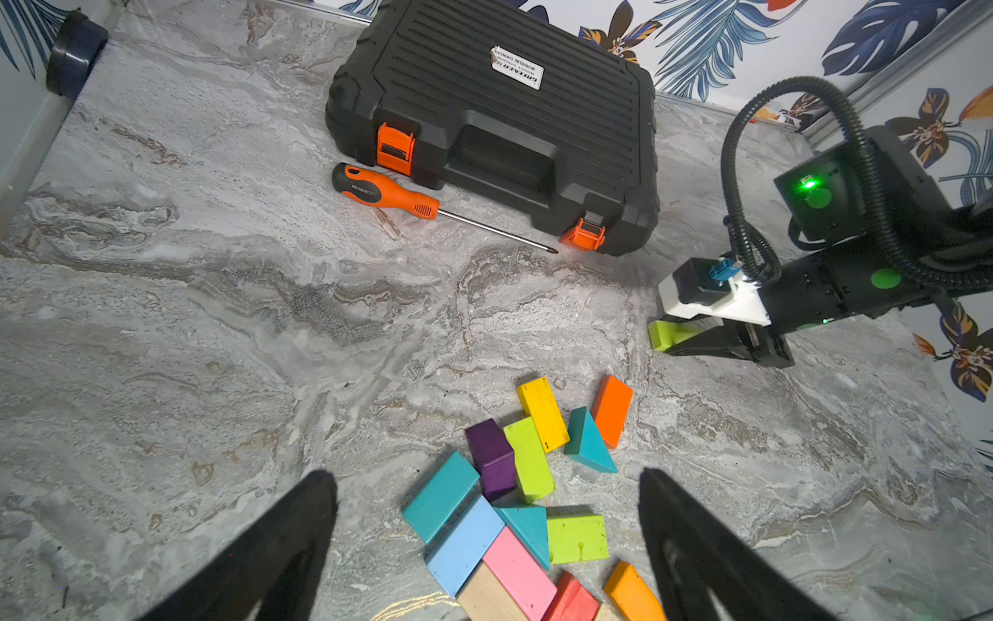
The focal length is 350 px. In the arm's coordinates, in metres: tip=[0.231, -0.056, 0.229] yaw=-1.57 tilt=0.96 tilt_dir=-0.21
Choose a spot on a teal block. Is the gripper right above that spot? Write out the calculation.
Teal block: at (439, 499)
Spot straight below the gripper: (413, 481)
Offset right in the picture ≈ 0.021 m
Offset up in the picture ≈ -0.011 m
Picture right, in the arm's axes = (cos(yaw), sin(yaw)) = (cos(-1.57), sin(-1.57)) = (0.001, -1.000)
Picture up, in the arm's axes = (-sin(yaw), cos(yaw)) = (1.000, 0.001)
Move = offset right × picture right + offset up × picture up = 0.021 × (0.001, -1.000) + (-0.011) × (1.000, 0.001) = (-0.011, -0.021) m
Target = tip + move = (0.231, -0.056) + (-0.011, -0.021) = (0.220, -0.077) m
Distance to move = √((-0.011)² + (-0.021)²) = 0.024 m
Lined up (within 0.02 m)? 0.024 ≥ 0.02, so no
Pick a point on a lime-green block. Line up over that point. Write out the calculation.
Lime-green block: at (577, 533)
Spot straight below the gripper: (413, 481)
Offset right in the picture ≈ 0.140 m
Offset up in the picture ≈ -0.037 m
Picture right, in the arm's axes = (cos(yaw), sin(yaw)) = (cos(-1.57), sin(-1.57)) = (0.001, -1.000)
Picture up, in the arm's axes = (-sin(yaw), cos(yaw)) = (1.000, 0.001)
Move = offset right × picture right + offset up × picture up = 0.140 × (0.001, -1.000) + (-0.037) × (1.000, 0.001) = (-0.037, -0.140) m
Target = tip + move = (0.231, -0.056) + (-0.037, -0.140) = (0.194, -0.196) m
Distance to move = √((-0.037)² + (-0.140)²) = 0.145 m
Lined up already (within 0.02 m)? 0.145 ≥ 0.02, so no
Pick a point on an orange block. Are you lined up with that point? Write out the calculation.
Orange block: at (615, 395)
Spot straight below the gripper: (413, 481)
Offset right in the picture ≈ 0.195 m
Offset up in the picture ≈ 0.073 m
Picture right, in the arm's axes = (cos(yaw), sin(yaw)) = (cos(-1.57), sin(-1.57)) = (0.001, -1.000)
Picture up, in the arm's axes = (-sin(yaw), cos(yaw)) = (1.000, 0.001)
Move = offset right × picture right + offset up × picture up = 0.195 × (0.001, -1.000) + 0.073 × (1.000, 0.001) = (0.073, -0.195) m
Target = tip + move = (0.231, -0.056) + (0.073, -0.195) = (0.304, -0.251) m
Distance to move = √(0.073² + (-0.195)²) = 0.208 m
Lined up (within 0.02 m)? 0.208 ≥ 0.02, so no
